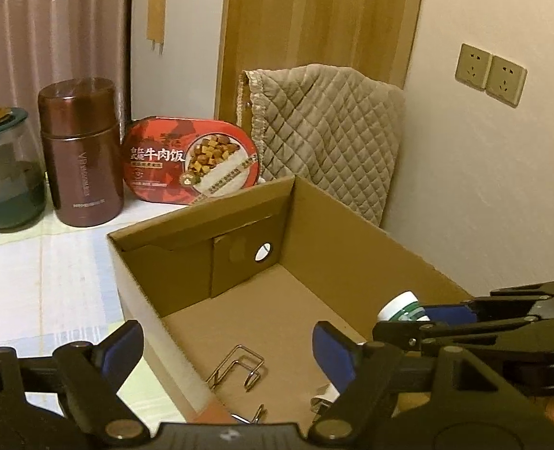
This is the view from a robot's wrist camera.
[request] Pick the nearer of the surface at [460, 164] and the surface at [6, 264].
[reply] the surface at [6, 264]
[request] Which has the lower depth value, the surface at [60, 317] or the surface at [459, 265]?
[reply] the surface at [60, 317]
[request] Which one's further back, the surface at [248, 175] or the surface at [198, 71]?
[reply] the surface at [198, 71]
